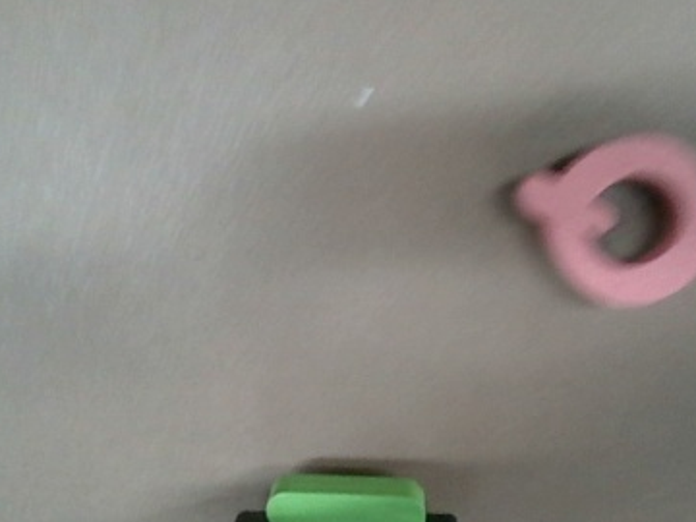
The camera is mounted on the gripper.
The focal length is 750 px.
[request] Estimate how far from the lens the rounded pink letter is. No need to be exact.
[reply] about 151 millimeters
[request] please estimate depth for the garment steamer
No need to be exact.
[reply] garment steamer not found
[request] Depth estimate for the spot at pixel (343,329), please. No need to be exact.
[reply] about 160 millimeters
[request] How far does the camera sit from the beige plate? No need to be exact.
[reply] not in the image
